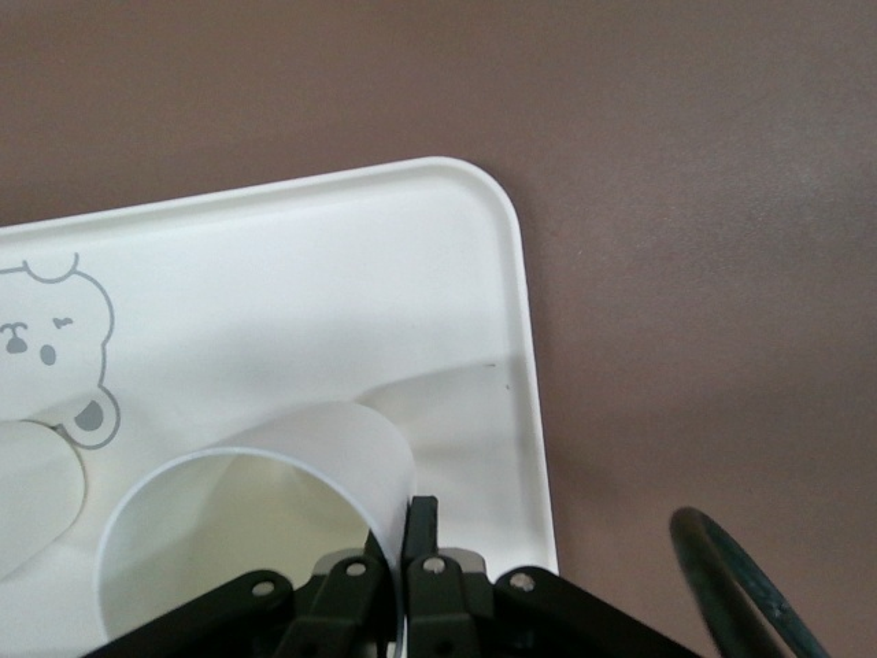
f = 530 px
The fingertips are 6.2 cm off the table.
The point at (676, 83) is 0.0 cm above the table.
